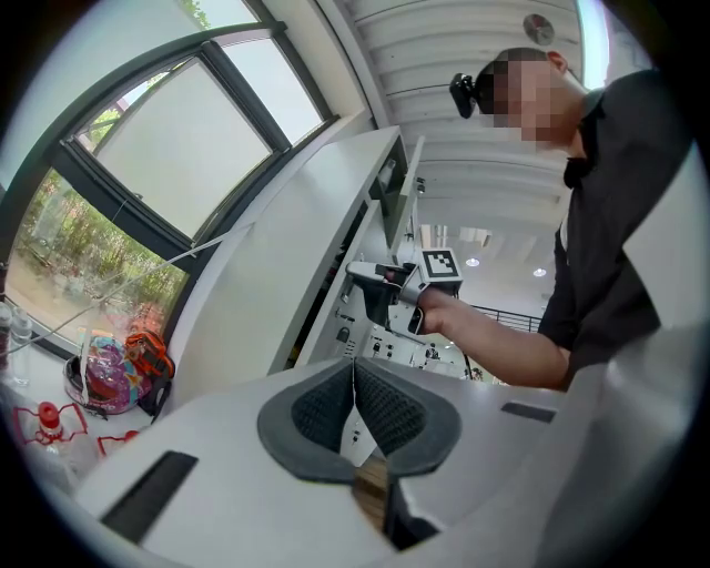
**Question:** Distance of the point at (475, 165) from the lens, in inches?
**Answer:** 52.4 in.

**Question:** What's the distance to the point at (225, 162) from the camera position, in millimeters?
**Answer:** 683 mm.

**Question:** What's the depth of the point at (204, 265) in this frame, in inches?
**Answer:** 24.4 in.

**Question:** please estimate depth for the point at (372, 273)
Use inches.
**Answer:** 11.0 in.

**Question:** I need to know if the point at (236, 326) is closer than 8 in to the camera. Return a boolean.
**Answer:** False

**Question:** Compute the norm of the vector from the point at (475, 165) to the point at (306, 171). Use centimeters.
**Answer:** 180.6 cm.

